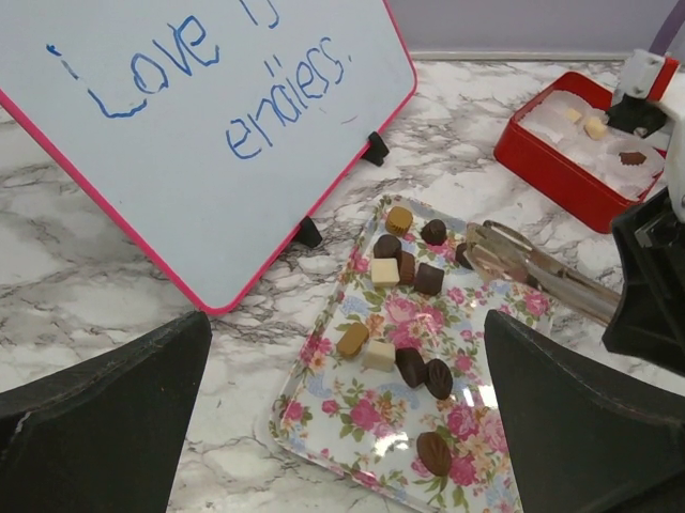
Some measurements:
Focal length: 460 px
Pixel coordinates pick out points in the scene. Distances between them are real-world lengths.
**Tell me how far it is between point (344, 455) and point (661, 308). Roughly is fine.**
Approx. 26 cm.

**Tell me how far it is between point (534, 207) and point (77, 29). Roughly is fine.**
Approx. 49 cm.

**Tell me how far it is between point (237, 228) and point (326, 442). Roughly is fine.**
Approx. 20 cm.

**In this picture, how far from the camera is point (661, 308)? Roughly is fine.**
Approx. 24 cm.

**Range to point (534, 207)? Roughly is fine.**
Approx. 56 cm.

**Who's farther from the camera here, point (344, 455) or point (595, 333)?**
Point (595, 333).

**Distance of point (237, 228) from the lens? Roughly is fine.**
Approx. 42 cm.

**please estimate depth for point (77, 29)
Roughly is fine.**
Approx. 33 cm.

